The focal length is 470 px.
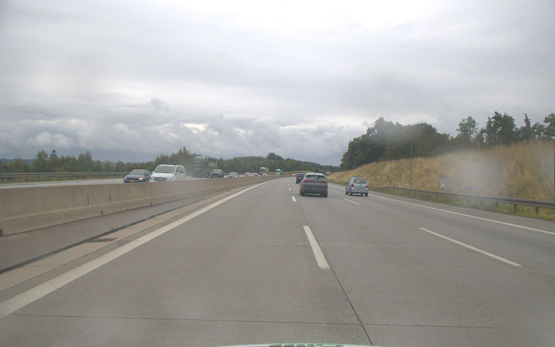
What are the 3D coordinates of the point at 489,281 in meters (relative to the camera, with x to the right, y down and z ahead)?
(3.07, 1.57, 6.92)

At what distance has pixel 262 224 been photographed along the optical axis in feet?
44.7

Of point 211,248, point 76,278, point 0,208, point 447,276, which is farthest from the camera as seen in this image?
point 0,208

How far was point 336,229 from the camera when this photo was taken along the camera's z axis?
42.6 ft

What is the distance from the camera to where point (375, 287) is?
636 cm

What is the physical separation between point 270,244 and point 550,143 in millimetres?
31096

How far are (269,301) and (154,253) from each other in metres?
3.70

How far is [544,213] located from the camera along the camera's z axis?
2258 cm

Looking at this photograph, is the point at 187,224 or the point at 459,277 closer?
the point at 459,277

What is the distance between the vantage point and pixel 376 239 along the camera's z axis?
11.1 metres

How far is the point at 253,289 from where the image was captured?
19.9 feet

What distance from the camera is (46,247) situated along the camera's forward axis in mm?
8903

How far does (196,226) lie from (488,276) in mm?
7694

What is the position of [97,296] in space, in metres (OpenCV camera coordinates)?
(-2.22, 1.44, 5.63)

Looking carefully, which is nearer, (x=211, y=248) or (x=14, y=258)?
(x=14, y=258)

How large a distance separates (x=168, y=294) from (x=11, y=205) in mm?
6367

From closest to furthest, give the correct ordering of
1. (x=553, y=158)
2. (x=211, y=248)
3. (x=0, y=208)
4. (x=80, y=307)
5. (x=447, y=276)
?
(x=80, y=307) → (x=447, y=276) → (x=211, y=248) → (x=0, y=208) → (x=553, y=158)

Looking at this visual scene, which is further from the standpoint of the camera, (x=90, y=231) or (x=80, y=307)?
(x=90, y=231)

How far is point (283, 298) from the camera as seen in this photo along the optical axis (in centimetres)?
573

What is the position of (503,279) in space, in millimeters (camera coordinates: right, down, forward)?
(3370, 1577, 7101)

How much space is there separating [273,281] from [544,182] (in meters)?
26.9

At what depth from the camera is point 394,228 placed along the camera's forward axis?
45.4 feet

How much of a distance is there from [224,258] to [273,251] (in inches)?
47.5
